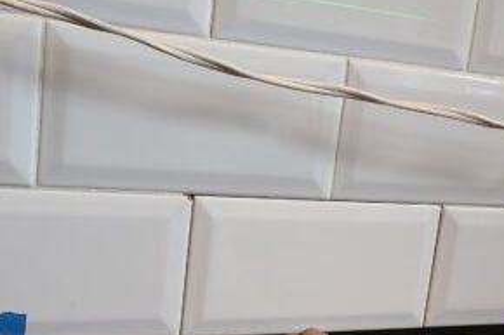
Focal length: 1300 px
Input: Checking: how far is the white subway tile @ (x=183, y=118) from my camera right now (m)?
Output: Roughly 0.866 meters.
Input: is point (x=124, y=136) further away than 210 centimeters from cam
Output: No.
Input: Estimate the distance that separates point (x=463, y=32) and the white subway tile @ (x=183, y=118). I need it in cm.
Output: Roughly 22.2 centimeters.
